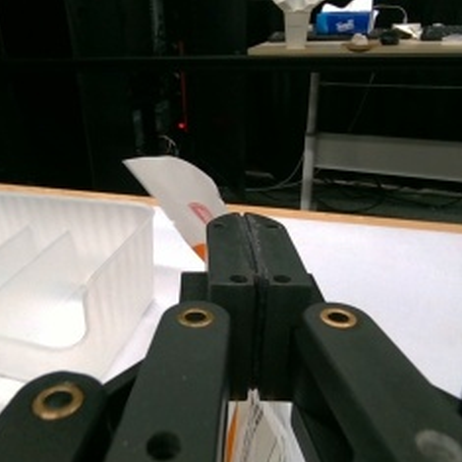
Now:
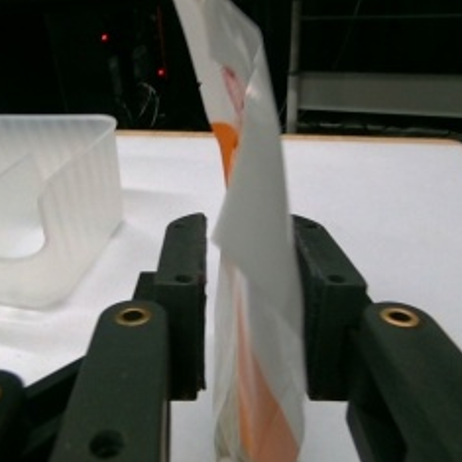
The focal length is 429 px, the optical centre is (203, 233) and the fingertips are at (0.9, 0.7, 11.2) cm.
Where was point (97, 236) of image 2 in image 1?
[130, 320]
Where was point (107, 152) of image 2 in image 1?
[144, 239]
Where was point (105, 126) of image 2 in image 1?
[145, 214]
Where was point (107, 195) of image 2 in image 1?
[141, 280]
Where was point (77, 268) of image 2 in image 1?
[111, 351]
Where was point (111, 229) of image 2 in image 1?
[142, 310]
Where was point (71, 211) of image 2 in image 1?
[111, 304]
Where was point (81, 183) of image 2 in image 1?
[121, 276]
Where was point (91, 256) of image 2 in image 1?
[124, 338]
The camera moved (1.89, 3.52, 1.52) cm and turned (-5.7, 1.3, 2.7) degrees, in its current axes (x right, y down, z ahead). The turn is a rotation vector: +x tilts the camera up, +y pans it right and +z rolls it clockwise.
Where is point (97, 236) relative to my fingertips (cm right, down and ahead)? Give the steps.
In image 1: (130, 320)
Lens distortion: small
Corrected for the turn = (130, 320) rotated by (5.7, -1.3, -2.7) degrees = (124, 280)
Shift in y = 280 - 236 = 44 px
Pixels from centre = 280 - 233 = 47 px
Depth = (focal length × move down - pixels from centre × move ahead) / shift = (429 × 3.52 - 47 × 1.52) / 44 = (1510.08 - 71.44) / 44 = 1438.64 / 44 = 32.7 cm
Right of the camera = (x - centre x) × depth / focal length = (97 - 203) × 32.7 / 429 = -8.1 cm
Down from the camera = (y - centre y) × depth / focal length = (236 - 233) × 32.7 / 429 = 0.2 cm
Offset = (right, down, depth) - fingertips = (-8.1, 0.2, 32.7) - (0.9, 0.7, 11.2) = (-9.0, -0.5, 21.5) cm
Between the fingers? no
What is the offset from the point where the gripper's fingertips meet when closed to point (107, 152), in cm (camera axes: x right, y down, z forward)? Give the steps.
In image 1: (144, 239)
Lens distortion: small
Corrected for the turn = (144, 239) rotated by (5.7, -1.3, -2.7) degrees = (133, 199)
Shift in y = 199 - 152 = 47 px
Pixels from centre = 199 - 233 = -34 px
Depth = (focal length × move down - pixels from centre × move ahead) / shift = (429 × 3.52 - (-34) × 1.52) / 47 = (1510.08 - (-51.68)) / 47 = 1561.76 / 47 = 33.2 cm
Right of the camera = (x - centre x) × depth / focal length = (107 - 203) × 33.2 / 429 = -7.4 cm
Down from the camera = (y - centre y) × depth / focal length = (152 - 233) × 33.2 / 429 = -6.3 cm
Offset = (right, down, depth) - fingertips = (-7.4, -6.3, 33.2) - (0.9, 0.7, 11.2) = (-8.3, -7.0, 22.0) cm
Between the fingers? no
